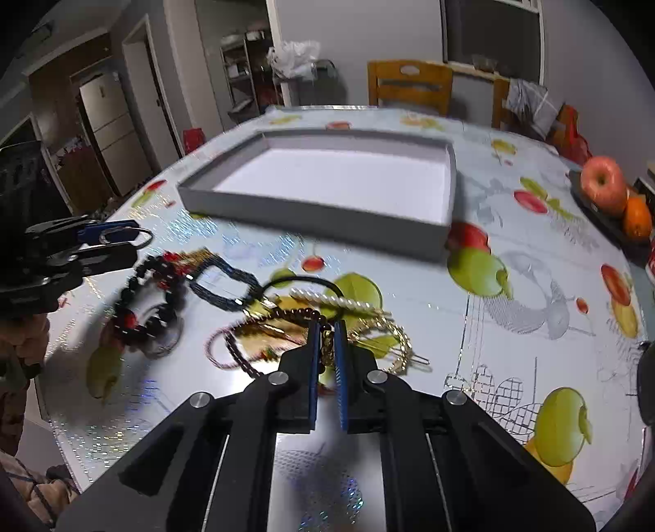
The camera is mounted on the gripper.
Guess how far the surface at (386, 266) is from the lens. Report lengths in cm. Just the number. 18.5
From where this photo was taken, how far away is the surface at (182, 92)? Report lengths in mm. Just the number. 1588
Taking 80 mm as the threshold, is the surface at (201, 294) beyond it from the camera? yes
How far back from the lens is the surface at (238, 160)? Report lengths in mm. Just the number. 339
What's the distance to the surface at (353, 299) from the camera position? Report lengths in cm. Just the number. 16.7
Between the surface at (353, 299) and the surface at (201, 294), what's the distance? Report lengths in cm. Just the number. 11.8
